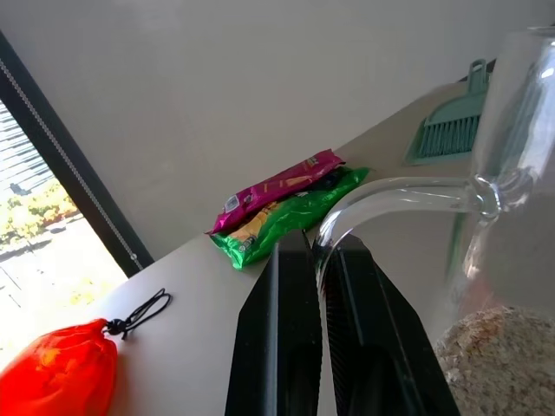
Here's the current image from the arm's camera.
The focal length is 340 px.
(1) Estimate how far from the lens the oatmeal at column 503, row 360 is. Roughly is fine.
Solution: 83 millimeters
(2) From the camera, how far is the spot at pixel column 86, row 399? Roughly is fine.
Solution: 242 millimeters
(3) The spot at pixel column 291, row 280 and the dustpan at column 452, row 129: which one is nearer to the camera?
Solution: The spot at pixel column 291, row 280
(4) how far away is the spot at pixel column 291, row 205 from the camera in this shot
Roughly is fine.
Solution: 383 millimeters
